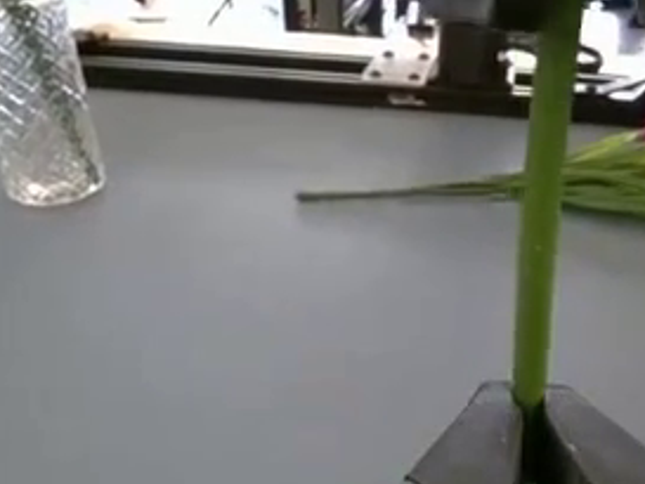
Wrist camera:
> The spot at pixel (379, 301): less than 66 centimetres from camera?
yes
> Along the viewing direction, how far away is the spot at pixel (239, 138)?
56.1 centimetres
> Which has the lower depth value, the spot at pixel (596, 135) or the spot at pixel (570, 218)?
the spot at pixel (570, 218)
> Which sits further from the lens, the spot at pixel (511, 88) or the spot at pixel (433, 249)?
the spot at pixel (511, 88)
